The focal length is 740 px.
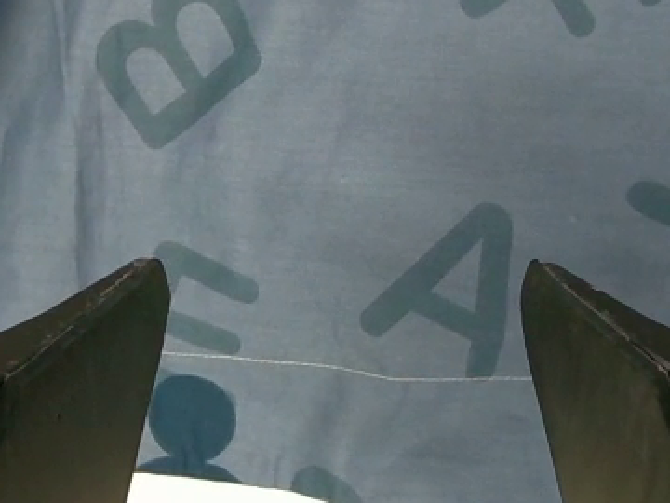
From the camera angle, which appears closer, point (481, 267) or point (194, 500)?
point (481, 267)

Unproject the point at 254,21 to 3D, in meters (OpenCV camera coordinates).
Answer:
(-0.027, -0.078, 0.242)

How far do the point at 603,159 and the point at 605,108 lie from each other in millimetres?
17

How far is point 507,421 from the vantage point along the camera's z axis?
0.871 ft

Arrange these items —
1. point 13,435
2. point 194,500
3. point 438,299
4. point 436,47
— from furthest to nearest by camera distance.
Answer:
point 194,500
point 438,299
point 436,47
point 13,435

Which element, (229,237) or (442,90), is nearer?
(442,90)

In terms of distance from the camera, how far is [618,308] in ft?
0.370

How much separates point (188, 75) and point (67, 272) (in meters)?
0.088

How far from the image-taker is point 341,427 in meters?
0.274

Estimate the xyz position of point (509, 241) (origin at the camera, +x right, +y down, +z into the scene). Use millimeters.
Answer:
(59, -4, 249)

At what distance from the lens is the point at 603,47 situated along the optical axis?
9.05 inches

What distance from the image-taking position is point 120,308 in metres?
0.121

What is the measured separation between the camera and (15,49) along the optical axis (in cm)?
25.5

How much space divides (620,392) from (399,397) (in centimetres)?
17.7

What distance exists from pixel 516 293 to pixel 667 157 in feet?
0.219

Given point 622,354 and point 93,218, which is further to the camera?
point 93,218

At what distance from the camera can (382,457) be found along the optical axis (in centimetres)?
27.5

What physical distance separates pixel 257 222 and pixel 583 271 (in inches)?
4.44

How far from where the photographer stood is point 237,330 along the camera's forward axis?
0.270m

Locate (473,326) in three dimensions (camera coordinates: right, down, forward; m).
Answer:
(0.048, 0.026, 0.258)

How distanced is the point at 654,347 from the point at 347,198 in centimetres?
16.4

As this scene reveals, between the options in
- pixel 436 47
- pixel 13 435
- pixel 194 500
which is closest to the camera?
pixel 13 435

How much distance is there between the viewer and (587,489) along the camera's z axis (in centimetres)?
11.2
